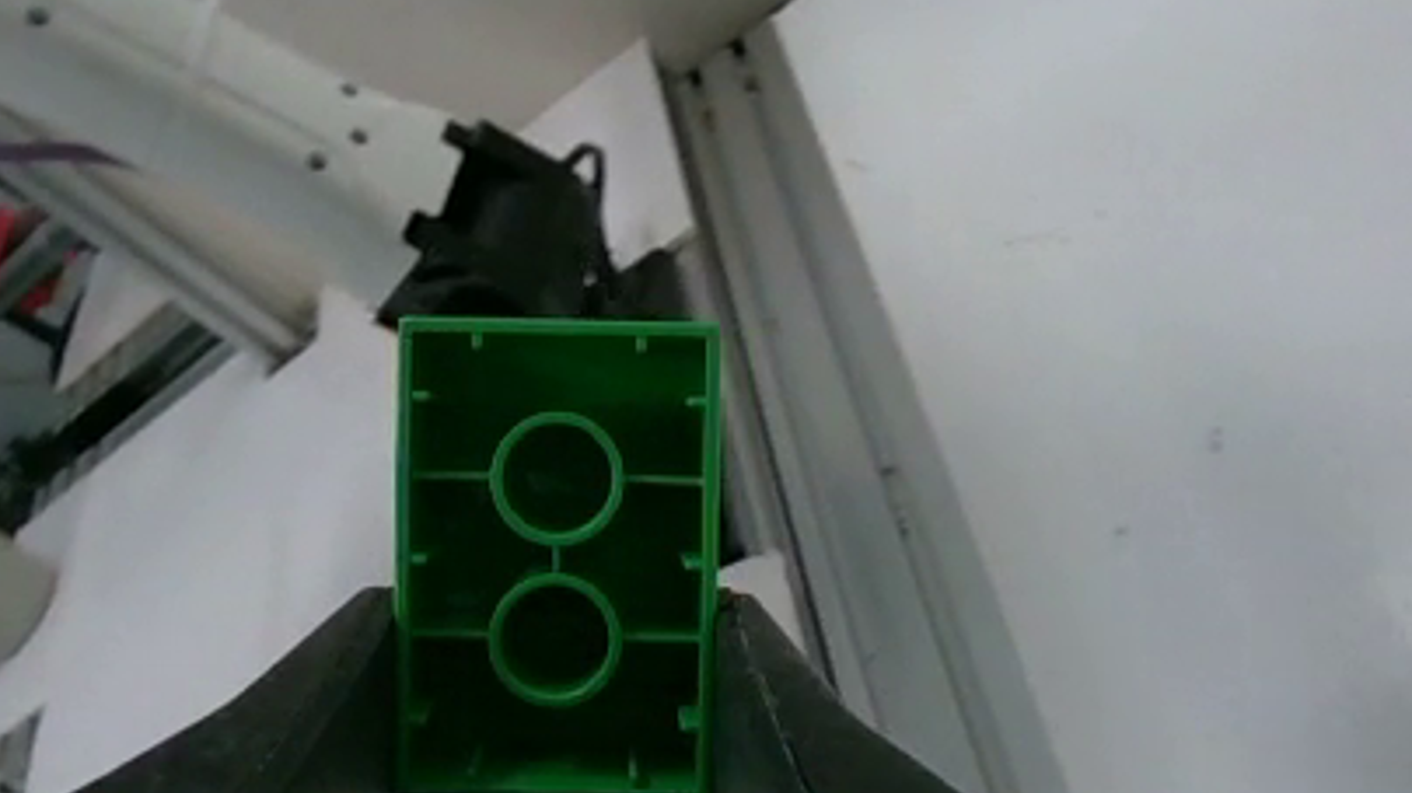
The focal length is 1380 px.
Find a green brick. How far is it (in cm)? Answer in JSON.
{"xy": [560, 438], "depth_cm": 14.0}
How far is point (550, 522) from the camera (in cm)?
14.0
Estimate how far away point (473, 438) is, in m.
0.142
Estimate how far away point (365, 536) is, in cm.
70.5
